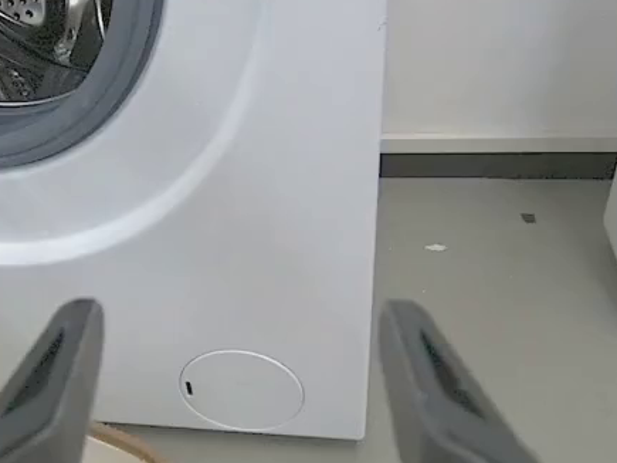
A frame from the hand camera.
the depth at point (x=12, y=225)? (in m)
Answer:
approximately 0.553 m
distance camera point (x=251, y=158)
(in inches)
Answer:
approximately 19.1 in
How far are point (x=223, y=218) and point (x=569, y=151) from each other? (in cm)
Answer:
approximately 69.5 cm
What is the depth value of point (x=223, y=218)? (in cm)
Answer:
approximately 51.6 cm
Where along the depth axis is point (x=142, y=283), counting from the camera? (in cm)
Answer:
approximately 56.0 cm
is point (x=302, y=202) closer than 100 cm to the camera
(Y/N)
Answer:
Y
